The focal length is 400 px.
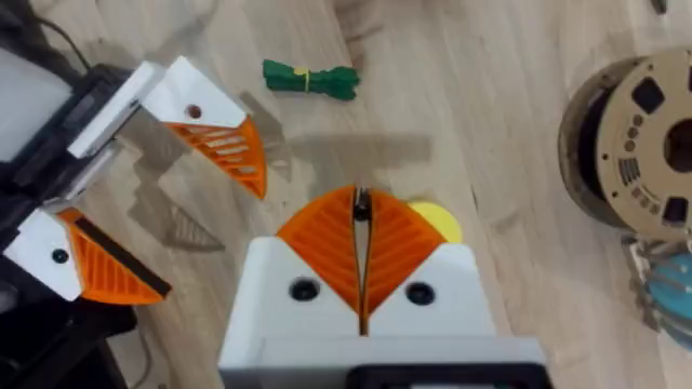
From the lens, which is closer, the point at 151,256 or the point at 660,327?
the point at 151,256

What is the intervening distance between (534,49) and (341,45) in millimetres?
221

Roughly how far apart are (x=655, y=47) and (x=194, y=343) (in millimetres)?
639

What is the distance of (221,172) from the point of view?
1.409 feet

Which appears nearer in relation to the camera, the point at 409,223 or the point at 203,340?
the point at 409,223

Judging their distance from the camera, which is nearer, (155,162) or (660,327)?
(155,162)

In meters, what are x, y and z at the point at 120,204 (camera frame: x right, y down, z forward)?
(-0.247, 0.017, 0.423)

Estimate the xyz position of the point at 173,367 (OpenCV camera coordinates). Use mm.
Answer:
(-204, 207, 454)

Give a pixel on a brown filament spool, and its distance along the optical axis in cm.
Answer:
[638, 129], 40.2 cm

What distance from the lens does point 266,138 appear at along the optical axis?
43.1 centimetres

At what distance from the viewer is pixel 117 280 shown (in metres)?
0.269

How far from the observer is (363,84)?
17.10 inches

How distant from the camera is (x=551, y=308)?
49.1cm

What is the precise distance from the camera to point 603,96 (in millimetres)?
452

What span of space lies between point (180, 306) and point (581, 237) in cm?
48.1

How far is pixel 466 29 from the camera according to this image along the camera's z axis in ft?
1.441

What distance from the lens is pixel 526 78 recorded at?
0.452m

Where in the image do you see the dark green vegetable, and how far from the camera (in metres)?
(310, 79), 0.406 metres

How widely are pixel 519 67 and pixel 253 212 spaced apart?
1.124 feet
